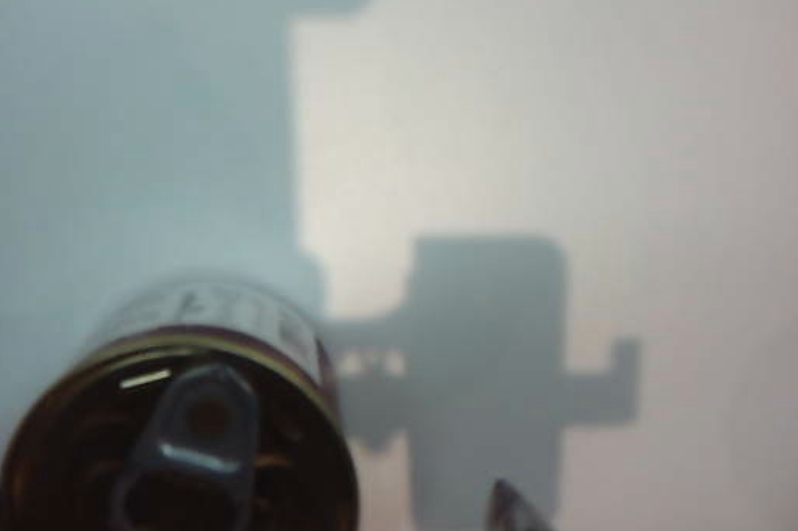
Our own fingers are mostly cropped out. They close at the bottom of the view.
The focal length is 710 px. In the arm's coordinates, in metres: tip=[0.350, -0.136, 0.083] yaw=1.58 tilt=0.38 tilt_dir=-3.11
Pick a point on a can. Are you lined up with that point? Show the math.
Can: pixel (181, 463)
Going straight down, the gripper lands at: (247, 479)
Gap right in the picture ≈ -0.009 m
Gap up in the picture ≈ 0.002 m
Picture right, in the arm's axes = (cos(yaw), sin(yaw)) = (cos(1.58), sin(1.58)) = (-0.009, 1.000)
Picture up, in the arm's axes = (-sin(yaw), cos(yaw)) = (-1.000, -0.009)
Move = gap right · picture right + gap up · picture up = -0.009 · (-0.009, 1.000) + 0.002 · (-1.000, -0.009) = (-0.002, -0.009) m
Goal = tip + move = (0.350, -0.136) + (-0.002, -0.009) = (0.348, -0.145) m
Distance to move = √((-0.002)² + (-0.009)²) = 0.009 m
Lined up (within 0.02 m)? 0.009 < 0.02, so yes
